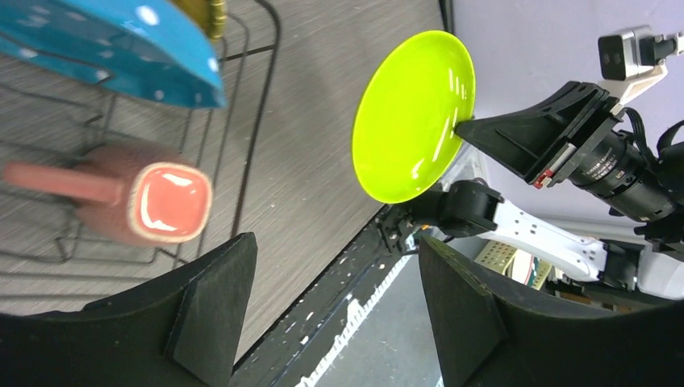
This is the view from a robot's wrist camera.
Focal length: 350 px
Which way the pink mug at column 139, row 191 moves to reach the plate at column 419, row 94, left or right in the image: right.
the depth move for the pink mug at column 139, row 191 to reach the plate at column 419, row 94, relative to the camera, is farther
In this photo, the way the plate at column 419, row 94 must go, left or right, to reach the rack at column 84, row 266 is left.
